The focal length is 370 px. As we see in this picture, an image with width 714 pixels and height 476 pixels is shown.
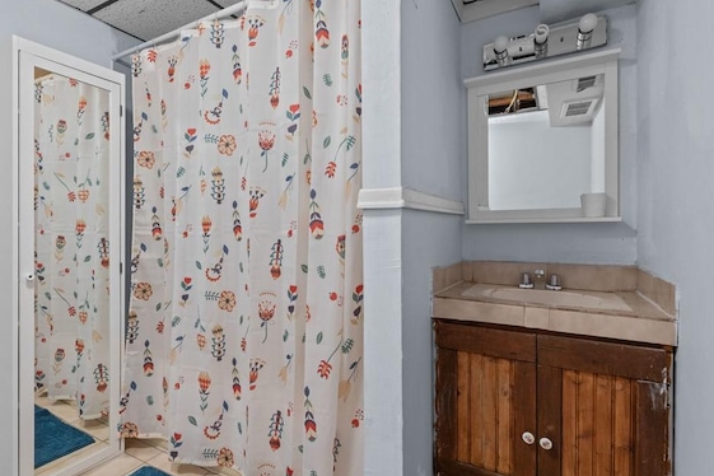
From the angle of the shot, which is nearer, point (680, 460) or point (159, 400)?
point (680, 460)

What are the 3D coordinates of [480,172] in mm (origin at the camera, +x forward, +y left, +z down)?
(1936, -636, -342)

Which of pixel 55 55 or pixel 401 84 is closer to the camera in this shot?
pixel 401 84

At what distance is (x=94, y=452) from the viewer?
5.96ft

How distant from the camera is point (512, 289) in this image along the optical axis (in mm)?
1767

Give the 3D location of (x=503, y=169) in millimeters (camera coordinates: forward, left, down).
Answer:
(1894, -736, -347)

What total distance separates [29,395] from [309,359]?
4.15 feet

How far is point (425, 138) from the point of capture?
141 centimetres

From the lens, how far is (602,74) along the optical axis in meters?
1.67

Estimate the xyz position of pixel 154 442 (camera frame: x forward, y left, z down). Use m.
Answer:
(2.03, 1.13, 1.14)

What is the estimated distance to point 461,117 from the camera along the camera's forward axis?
1.97m

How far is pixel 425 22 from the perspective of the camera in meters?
1.39

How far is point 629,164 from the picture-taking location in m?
1.66

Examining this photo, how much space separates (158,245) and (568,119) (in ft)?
7.07

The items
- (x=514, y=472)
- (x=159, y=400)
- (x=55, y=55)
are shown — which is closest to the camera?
(x=514, y=472)

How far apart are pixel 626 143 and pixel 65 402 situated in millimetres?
2893

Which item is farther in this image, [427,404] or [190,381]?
[190,381]

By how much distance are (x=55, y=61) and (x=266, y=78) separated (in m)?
1.02

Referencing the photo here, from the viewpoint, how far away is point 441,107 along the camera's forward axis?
1621 mm

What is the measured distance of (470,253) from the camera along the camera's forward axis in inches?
78.2

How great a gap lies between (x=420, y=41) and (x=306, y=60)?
48 cm

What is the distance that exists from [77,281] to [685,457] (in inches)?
97.1

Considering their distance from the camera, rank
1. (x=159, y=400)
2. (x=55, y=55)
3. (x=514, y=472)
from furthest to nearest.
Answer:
(x=159, y=400), (x=55, y=55), (x=514, y=472)
